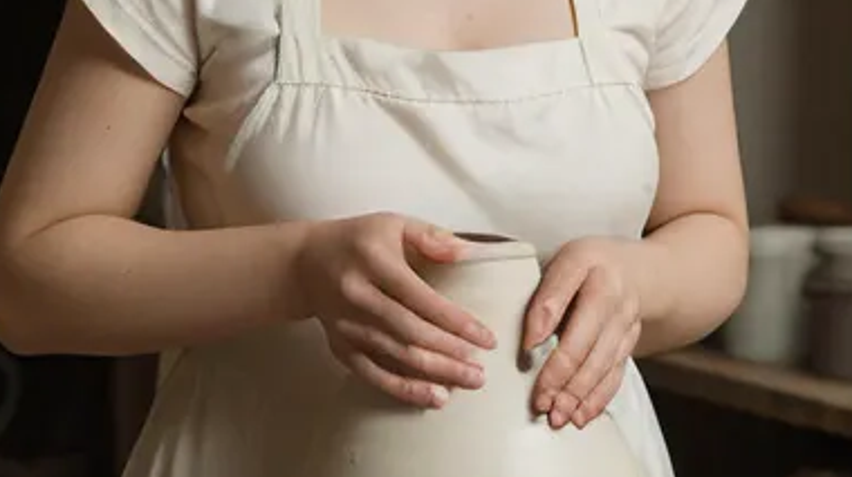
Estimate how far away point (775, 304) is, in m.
2.438
